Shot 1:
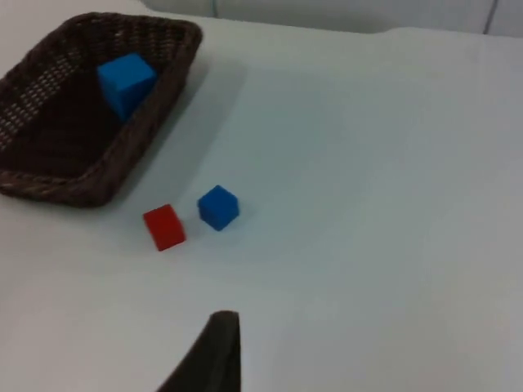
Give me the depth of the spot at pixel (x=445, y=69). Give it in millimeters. 648
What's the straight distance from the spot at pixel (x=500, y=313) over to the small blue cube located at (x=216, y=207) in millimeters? 264
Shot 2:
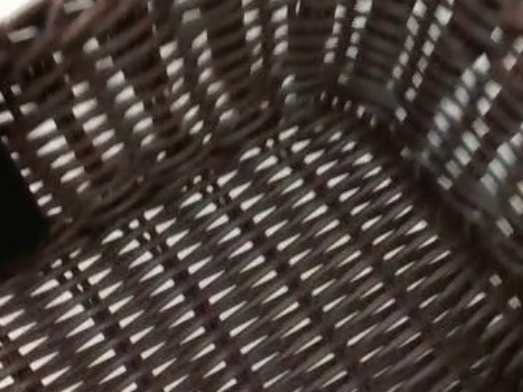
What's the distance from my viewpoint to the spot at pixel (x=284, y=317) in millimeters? 307
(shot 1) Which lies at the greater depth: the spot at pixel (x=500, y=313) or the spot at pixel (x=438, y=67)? spot at pixel (x=438, y=67)
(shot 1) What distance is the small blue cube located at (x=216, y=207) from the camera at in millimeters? 476
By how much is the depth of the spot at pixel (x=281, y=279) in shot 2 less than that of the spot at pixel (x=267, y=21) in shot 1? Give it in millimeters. 465
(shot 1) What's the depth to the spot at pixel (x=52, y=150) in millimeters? 566
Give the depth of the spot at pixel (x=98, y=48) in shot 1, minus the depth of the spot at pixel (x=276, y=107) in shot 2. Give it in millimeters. 344
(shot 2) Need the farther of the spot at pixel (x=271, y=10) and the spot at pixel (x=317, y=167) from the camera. spot at pixel (x=317, y=167)
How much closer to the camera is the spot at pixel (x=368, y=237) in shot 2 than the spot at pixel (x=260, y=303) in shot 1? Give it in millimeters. 117
